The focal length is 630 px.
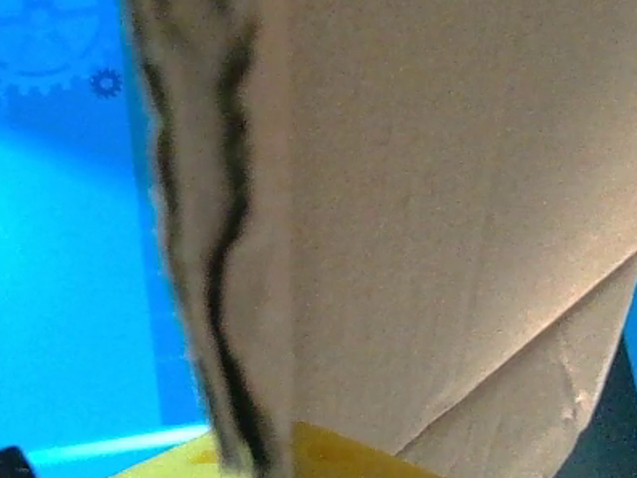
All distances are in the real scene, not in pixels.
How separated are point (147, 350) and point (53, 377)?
0.083m

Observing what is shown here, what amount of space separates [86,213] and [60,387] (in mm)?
154

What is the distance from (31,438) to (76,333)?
3.68 inches

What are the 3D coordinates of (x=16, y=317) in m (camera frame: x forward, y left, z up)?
(0.530, 0.264, -0.069)

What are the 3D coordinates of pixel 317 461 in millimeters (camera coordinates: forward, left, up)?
(80, 0, -28)

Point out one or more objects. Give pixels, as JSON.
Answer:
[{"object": "brown sheet", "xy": [470, 123]}]

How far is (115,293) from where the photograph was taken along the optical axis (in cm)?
54.5

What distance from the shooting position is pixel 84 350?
1.748 feet

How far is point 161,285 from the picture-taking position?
551 millimetres

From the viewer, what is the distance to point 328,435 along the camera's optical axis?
0.086 meters

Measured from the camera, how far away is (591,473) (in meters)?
0.566

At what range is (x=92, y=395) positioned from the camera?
20.72 inches

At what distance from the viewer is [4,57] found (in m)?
0.572

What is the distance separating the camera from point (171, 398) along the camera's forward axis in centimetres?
53.4

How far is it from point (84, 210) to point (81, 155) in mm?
52
